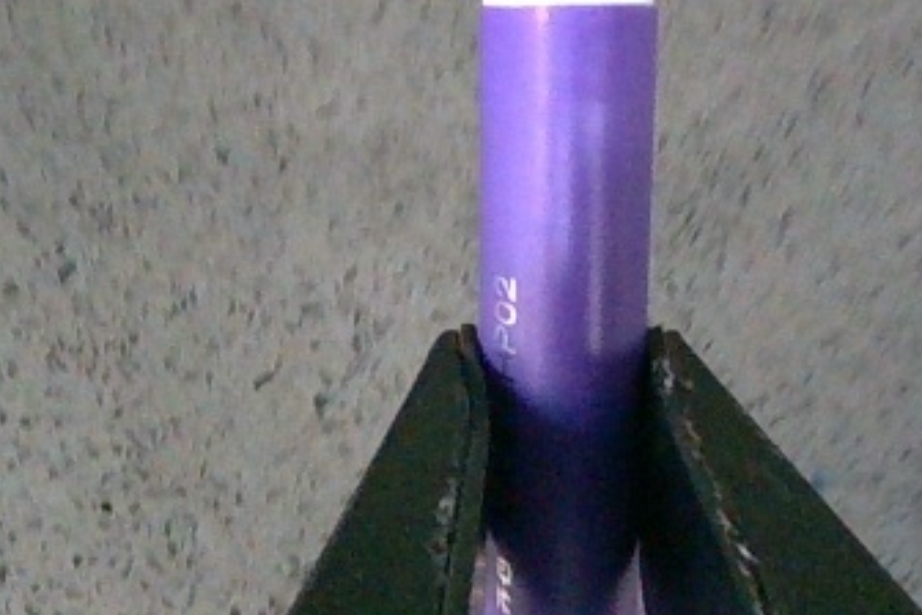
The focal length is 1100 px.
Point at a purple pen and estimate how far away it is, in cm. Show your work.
Location: (569, 31)
Opposite edges: (487, 360), (640, 362)
Size in pixels = √((640 - 487)² + (362 - 360)²) = 153 px
Physical size ≈ 1.3 cm
Distance from the camera = focal length × physical size / size in pixels = 1100 × 1.3 / 153 = 9.3 cm
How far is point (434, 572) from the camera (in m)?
0.068
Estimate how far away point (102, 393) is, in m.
0.189
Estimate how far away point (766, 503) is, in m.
0.076
